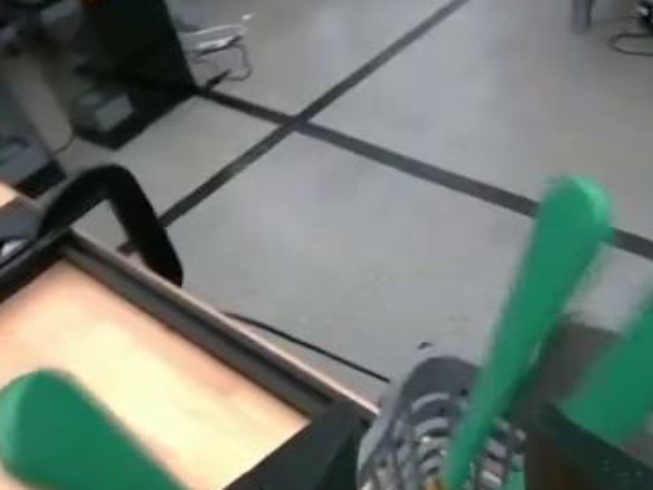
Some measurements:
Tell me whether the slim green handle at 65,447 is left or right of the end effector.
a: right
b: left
b
